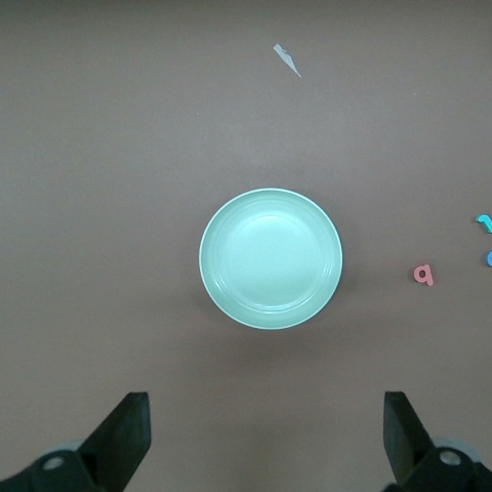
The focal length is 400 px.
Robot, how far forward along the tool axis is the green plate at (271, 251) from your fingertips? roughly 0.41 metres
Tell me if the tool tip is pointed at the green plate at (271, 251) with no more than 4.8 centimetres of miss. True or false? true
